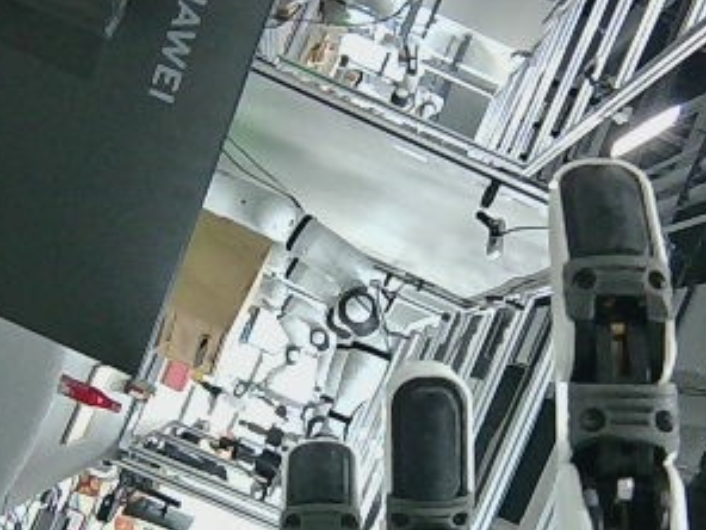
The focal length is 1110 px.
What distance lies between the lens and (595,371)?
0.18 m

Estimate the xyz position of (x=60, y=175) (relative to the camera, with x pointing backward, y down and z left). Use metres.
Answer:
(-0.815, -0.064, 0.212)

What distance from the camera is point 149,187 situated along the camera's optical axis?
2.645 feet

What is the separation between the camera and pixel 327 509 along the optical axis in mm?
215

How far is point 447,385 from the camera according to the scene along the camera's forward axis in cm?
22.2

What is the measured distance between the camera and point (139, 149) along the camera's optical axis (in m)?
0.80

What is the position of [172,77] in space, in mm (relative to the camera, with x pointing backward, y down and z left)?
(-778, -127, 124)

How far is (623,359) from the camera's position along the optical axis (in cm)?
17.7

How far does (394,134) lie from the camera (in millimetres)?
2296

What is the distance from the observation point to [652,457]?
0.560 ft

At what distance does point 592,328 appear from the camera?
179 millimetres
